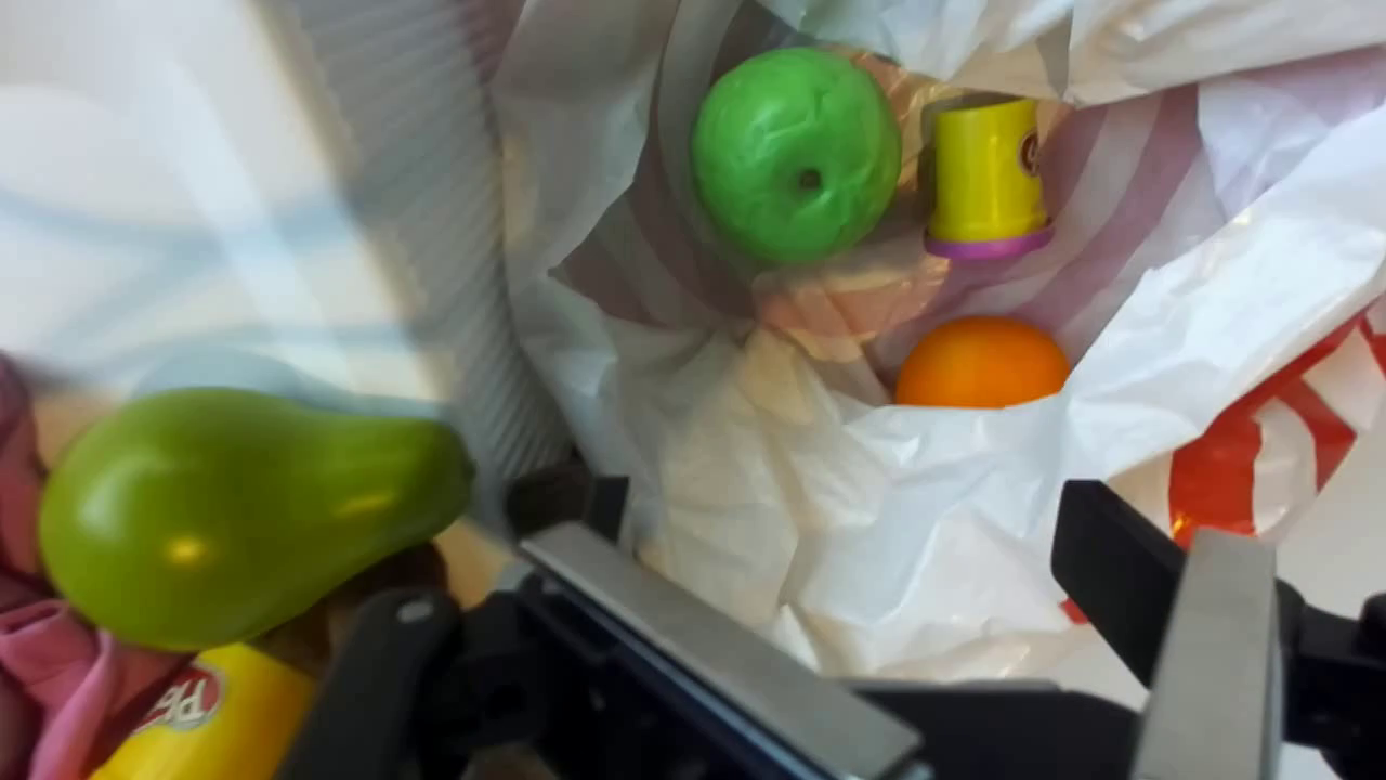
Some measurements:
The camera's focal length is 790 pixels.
(1) How broad is the small yellow tub in mm? Return JSON.
Solution: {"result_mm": 39}
(2) the depth at the green pear in mm? Return JSON.
Solution: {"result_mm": 184}
(3) Which is more close to camera, the orange or the crumpled white plastic bag? Return JSON.
Solution: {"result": "crumpled white plastic bag"}
(4) Please, the length of the small yellow tub in mm? Return JSON.
Solution: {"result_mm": 59}
